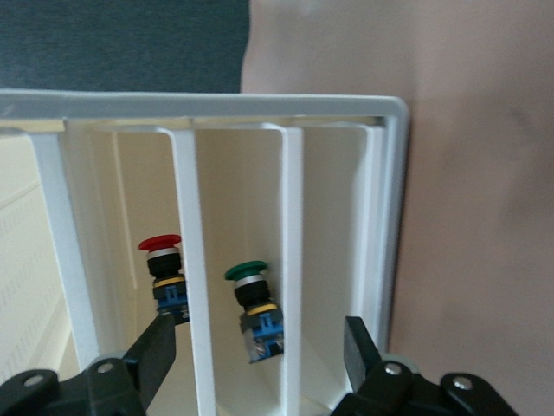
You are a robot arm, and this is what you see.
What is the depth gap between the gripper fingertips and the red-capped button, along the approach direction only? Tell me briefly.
About 13.4 cm, forward only.
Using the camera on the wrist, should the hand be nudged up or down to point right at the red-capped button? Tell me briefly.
Up.
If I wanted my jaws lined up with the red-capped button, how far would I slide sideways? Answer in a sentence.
I'd say 9.8 cm left.
